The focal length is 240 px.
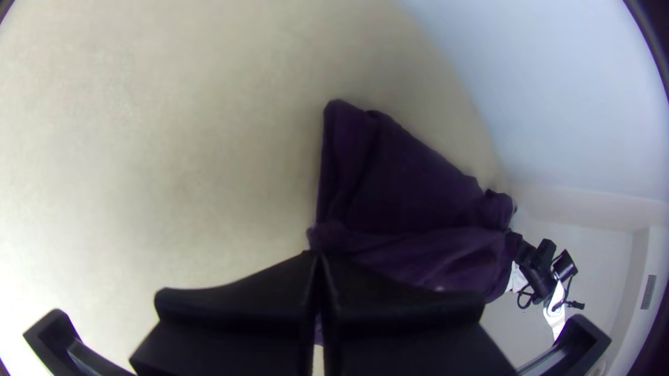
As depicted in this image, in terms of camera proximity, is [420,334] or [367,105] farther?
[367,105]

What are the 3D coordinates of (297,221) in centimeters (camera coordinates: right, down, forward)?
(-1.2, 1.7, 14.0)

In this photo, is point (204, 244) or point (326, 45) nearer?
point (204, 244)

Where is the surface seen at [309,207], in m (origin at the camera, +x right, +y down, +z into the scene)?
(-0.005, 0.009, 0.141)

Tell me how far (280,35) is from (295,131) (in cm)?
6.1

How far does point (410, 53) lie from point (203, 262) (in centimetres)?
24.8

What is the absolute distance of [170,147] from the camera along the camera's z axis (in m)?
0.095

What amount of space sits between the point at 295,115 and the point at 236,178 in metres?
0.049

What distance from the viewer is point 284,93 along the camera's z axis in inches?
5.00

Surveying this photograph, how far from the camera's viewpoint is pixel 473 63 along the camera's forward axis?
13.75 inches

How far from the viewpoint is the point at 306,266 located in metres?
0.074

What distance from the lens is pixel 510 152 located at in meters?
0.612

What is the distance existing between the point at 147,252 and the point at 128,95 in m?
0.074

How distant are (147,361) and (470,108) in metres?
0.431

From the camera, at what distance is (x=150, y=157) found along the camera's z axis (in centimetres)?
8.9

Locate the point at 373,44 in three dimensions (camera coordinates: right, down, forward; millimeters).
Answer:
(46, -122, 167)

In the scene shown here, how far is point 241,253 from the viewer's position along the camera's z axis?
121 millimetres

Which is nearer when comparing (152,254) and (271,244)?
(152,254)

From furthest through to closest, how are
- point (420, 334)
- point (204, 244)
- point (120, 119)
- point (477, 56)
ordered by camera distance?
point (477, 56) → point (204, 244) → point (120, 119) → point (420, 334)

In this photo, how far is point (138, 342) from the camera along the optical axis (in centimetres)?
8.4

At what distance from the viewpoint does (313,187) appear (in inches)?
5.62

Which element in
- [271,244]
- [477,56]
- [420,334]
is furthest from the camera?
[477,56]

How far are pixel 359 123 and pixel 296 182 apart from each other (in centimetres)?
5.4
